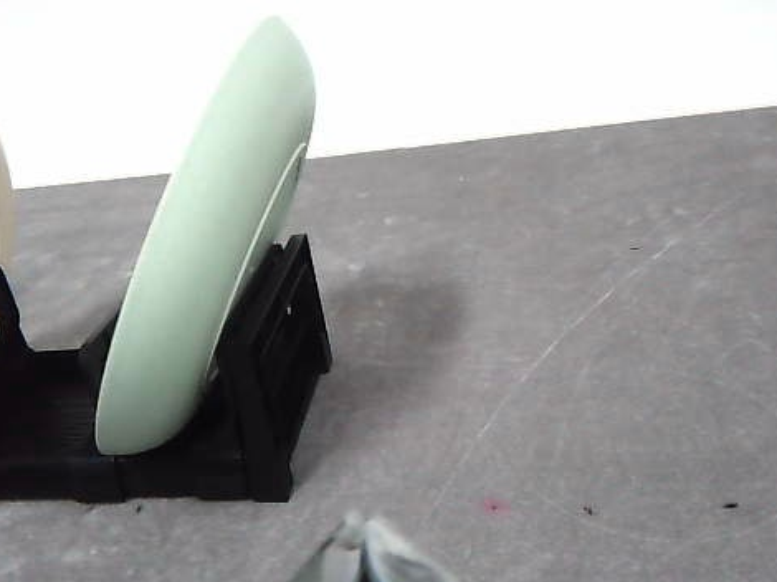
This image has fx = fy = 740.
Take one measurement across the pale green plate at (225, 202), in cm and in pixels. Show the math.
Real span ≈ 17.4 cm
Edge pixels: (106, 453), (300, 48)
Span in the image = √((300 − 106)² + (453 − 48)²) = 449 px
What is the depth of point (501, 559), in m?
0.28
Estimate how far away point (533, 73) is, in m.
0.69
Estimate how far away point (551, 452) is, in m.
0.33
